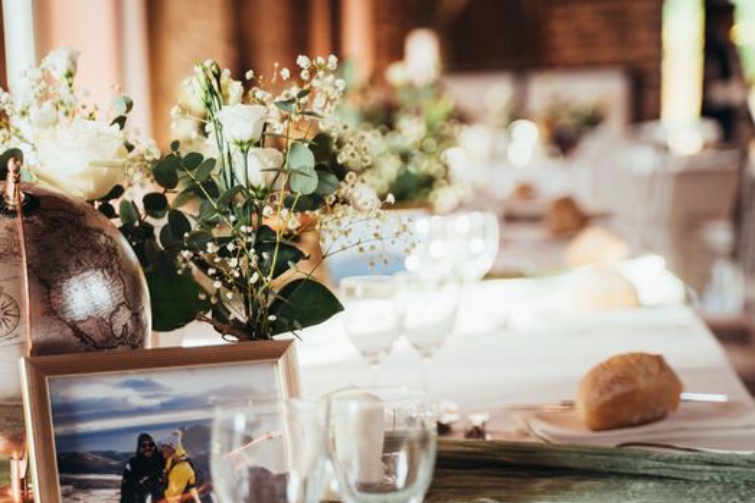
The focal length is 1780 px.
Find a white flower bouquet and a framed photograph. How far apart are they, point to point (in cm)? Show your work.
White flower bouquet: pixel (248, 203), depth ≈ 144.0 cm
Framed photograph: pixel (137, 441), depth ≈ 132.9 cm
Gap across the image ≈ 20.3 cm
Depth gap = 144.0 - 132.9 = 11.1 cm
Total distance = √(gap across the image² + depth gap²) = √(20.3² + 11.1²) = 23.1 cm
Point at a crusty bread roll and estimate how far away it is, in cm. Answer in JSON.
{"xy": [627, 392], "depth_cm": 164.9}
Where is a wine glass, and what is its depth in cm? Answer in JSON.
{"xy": [268, 480], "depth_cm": 115.3}
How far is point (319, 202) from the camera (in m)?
1.481
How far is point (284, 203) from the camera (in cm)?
150.7
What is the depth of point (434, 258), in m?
2.260
